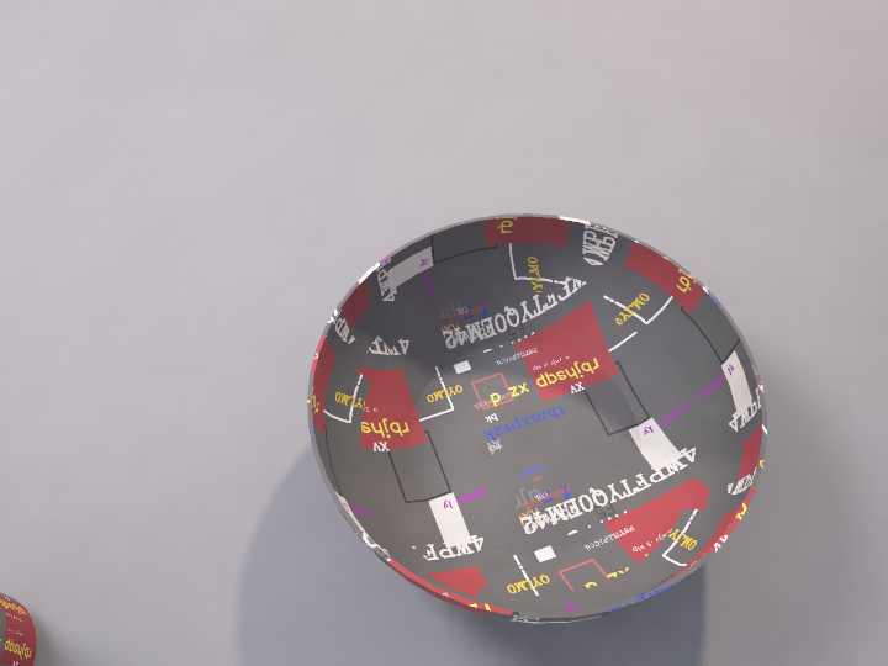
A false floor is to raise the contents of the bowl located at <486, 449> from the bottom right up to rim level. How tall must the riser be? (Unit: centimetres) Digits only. 5.1
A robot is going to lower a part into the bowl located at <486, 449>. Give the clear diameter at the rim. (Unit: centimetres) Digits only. 16.6
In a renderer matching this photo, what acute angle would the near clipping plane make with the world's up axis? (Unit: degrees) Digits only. 56
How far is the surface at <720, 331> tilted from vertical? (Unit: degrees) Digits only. 6
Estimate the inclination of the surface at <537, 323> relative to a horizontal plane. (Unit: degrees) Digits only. 35
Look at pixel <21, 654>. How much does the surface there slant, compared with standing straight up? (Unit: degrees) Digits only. 0
